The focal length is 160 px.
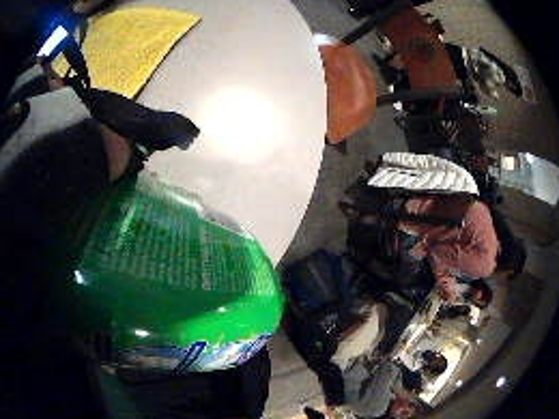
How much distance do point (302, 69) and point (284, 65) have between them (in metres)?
0.023

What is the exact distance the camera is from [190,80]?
0.428 ft

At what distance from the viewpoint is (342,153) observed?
0.982 m

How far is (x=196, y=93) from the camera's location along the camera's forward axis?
0.449 feet

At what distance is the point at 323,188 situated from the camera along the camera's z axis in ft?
3.230

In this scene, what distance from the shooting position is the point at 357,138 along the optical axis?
3.303 feet

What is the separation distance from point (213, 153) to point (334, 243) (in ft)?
3.703

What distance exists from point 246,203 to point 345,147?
1.009 metres

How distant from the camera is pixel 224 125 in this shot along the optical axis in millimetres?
155

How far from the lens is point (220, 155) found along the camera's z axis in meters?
0.160

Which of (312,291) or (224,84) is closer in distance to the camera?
(224,84)

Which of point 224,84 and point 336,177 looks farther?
point 336,177

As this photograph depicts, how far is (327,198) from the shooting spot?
101.7cm

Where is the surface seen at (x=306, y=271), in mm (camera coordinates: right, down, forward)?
(163, 377, 935)

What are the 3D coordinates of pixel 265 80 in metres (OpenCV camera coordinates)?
(-0.016, -0.152, 0.158)

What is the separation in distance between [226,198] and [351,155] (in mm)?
1066

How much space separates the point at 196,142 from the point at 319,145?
0.474 feet

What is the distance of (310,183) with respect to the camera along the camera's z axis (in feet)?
0.665

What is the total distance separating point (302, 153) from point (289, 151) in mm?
17

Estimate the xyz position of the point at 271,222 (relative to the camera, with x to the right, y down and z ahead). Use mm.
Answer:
(-9, 15, 193)

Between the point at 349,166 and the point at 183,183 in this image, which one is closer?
the point at 183,183
